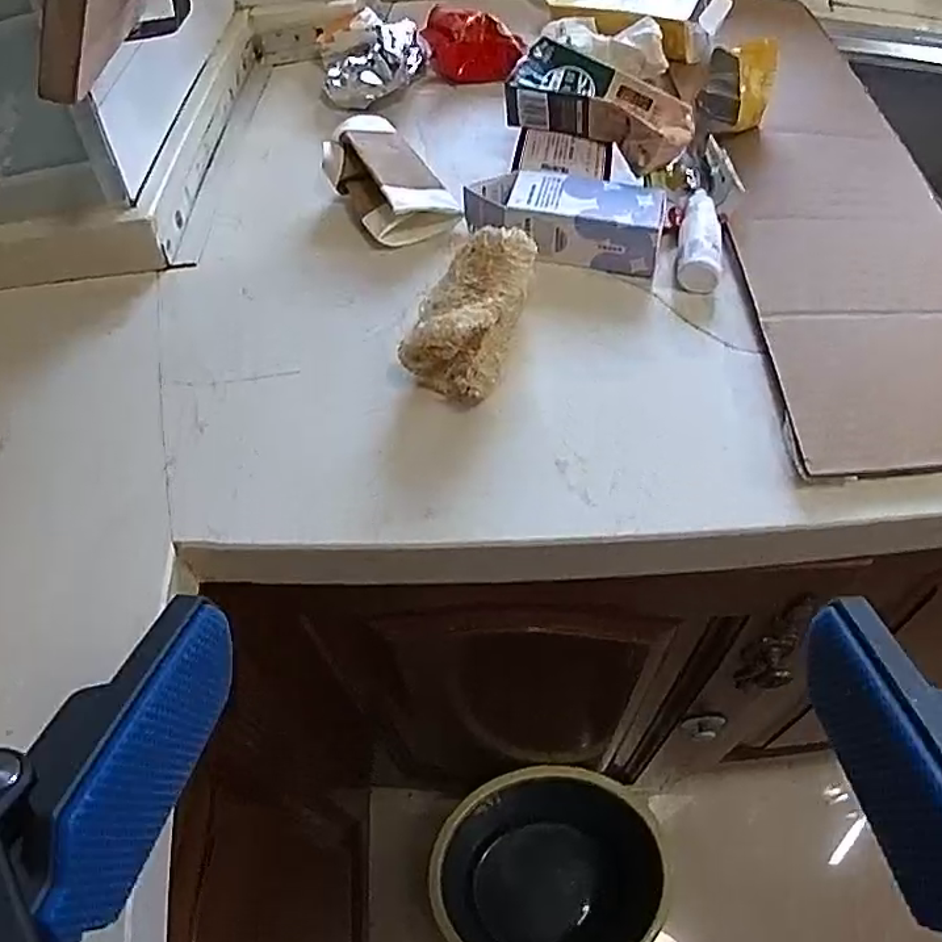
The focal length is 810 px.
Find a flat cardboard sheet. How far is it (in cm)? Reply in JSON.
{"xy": [869, 251], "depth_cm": 44.8}
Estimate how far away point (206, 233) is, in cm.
47.4
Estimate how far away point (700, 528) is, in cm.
34.7
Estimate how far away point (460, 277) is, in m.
0.384
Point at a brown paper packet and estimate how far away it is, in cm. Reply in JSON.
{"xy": [389, 181], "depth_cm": 45.0}
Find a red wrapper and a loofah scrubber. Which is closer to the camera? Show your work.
Red wrapper: pixel (471, 44), depth ≈ 55.5 cm
Loofah scrubber: pixel (468, 313), depth ≈ 36.4 cm
Comparison: 36.4 < 55.5
Closer: loofah scrubber
